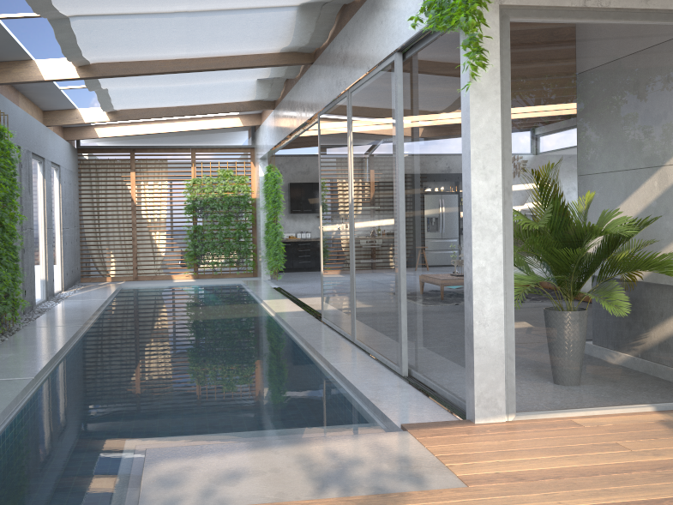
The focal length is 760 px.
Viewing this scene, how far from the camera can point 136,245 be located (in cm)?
1753

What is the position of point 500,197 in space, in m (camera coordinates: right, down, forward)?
(1.04, -0.35, 4.87)

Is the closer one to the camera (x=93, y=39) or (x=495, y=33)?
(x=495, y=33)

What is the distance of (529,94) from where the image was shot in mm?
4940

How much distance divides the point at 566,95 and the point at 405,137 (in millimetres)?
1750

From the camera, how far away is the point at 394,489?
3.75m

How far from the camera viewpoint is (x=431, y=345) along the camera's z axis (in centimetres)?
597

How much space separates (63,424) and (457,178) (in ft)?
10.7

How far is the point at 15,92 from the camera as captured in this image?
11.1m

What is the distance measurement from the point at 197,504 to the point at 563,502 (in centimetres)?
168

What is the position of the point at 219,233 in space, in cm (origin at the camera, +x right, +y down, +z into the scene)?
(-274, -44, 1772)

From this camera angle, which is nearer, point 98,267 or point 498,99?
point 498,99

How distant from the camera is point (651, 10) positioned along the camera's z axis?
5048 mm

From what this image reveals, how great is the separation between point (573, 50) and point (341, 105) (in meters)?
3.84

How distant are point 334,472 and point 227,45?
630 centimetres

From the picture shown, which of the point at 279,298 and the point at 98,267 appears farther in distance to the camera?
the point at 98,267

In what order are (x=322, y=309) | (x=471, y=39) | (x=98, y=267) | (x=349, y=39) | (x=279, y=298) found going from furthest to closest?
(x=98, y=267), (x=279, y=298), (x=322, y=309), (x=349, y=39), (x=471, y=39)

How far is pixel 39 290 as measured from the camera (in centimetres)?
1256

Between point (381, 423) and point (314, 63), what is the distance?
6.05m

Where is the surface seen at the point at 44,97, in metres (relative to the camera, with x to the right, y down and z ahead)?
(-4.73, -2.51, 12.07)

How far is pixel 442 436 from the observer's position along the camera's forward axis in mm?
4613

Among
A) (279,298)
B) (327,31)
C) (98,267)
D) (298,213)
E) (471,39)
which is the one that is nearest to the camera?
(471,39)

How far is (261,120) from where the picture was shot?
16.5 metres
